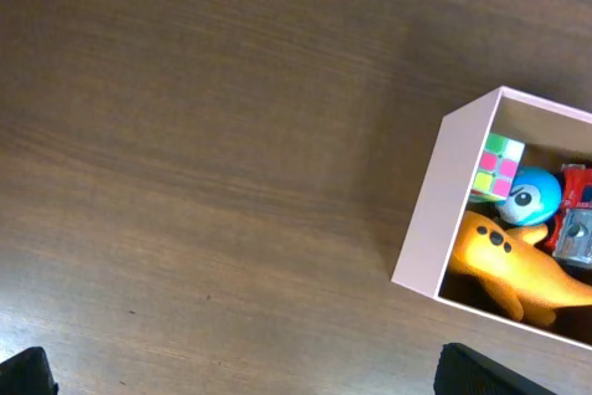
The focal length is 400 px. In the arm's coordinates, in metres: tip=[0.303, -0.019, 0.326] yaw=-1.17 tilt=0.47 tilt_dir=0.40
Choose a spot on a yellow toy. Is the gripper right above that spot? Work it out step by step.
Yellow toy: at (530, 287)
Where the gripper would land: (248, 261)
Offset right in the image ≈ 0.259 m
Offset up in the image ≈ -0.017 m
Image right, in the arm's axes = (cos(yaw), sin(yaw)) = (cos(-1.17), sin(-1.17)) = (0.390, -0.921)
Image up, in the arm's axes = (-sin(yaw), cos(yaw)) = (0.921, 0.390)
Move = offset right * image right + offset up * image up = 0.259 * (0.390, -0.921) + (-0.017) * (0.921, 0.390) = (0.085, -0.245) m
Target = tip + move = (0.303, -0.019) + (0.085, -0.245) = (0.388, -0.264) m
Length of the move = sqrt(0.085^2 + (-0.245)^2) = 0.259 m
Lined up (within 0.02 m)? 0.259 >= 0.02, so no
